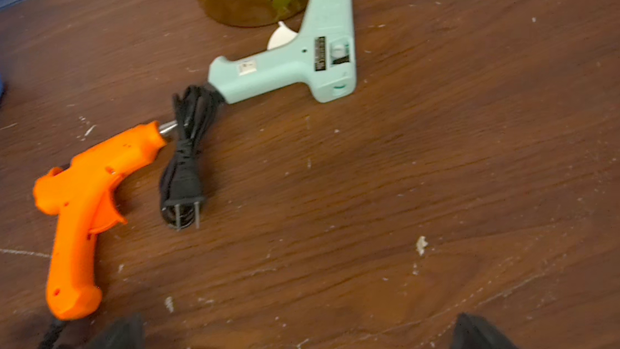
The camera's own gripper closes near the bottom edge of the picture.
- hand-frame displacement to the pale blue glue gun at (311, 57): 1.5 centimeters to the right; 0.6 centimeters up; 21.3 centimeters forward
- gripper approach distance the orange glue gun at (74, 191): 16.5 centimeters
- the orange glue gun at (74, 191) left-right offset from the jaws: 16.2 centimeters to the left
